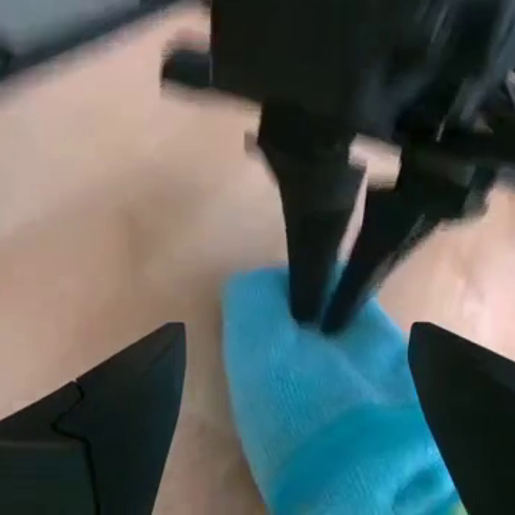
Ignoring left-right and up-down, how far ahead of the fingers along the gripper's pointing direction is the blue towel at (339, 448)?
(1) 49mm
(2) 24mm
2
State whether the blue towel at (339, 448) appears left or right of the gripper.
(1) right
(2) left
1
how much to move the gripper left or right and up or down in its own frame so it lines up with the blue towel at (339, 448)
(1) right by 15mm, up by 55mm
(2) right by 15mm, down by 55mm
2
